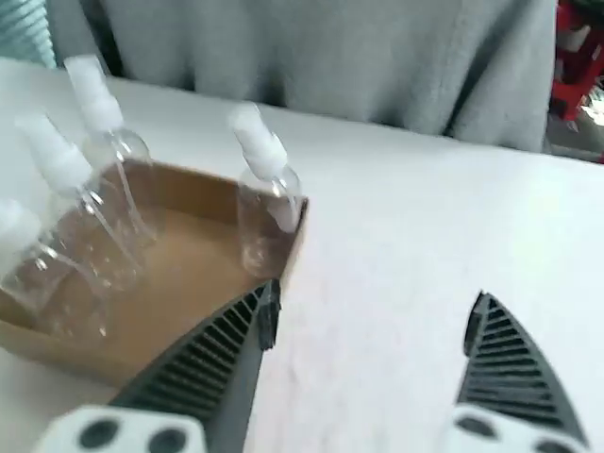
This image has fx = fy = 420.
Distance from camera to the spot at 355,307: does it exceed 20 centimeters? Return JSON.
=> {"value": true}
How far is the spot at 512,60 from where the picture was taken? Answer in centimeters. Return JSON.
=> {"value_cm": 44.0}
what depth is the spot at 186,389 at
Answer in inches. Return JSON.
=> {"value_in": 3.4}
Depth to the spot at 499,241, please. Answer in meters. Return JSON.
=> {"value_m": 0.410}
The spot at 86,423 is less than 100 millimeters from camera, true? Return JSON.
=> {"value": true}
